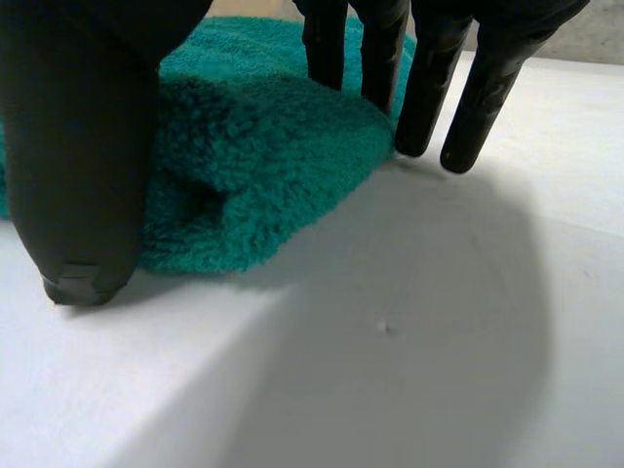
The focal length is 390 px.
How far off is the surface at (581, 42) from the surface at (568, 33)?
(A) 0.4 in
(B) 0.8 in
-> B
If you stretched a string from the surface at (603, 19) straight to the surface at (552, 57), how long would it be?
(A) 2.5 in
(B) 5.3 in
-> A
In this picture, how far from the camera is the surface at (581, 42)?
(A) 88.5 in
(B) 9.7 in
(C) 42.4 in
(D) 20.3 in
-> D
What's the camera depth reading for the surface at (552, 57)?
(A) 6.1 in
(B) 21.2 in
(C) 39.5 in
(D) 11.4 in
-> B
How much distance separates the camera from the surface at (603, 19)?
(A) 19.6 in
(B) 11.8 in
(C) 32.6 in
-> A
Estimate the camera's range to the surface at (568, 33).
(A) 34.5 in
(B) 12.1 in
(C) 20.5 in
(D) 7.2 in
-> C
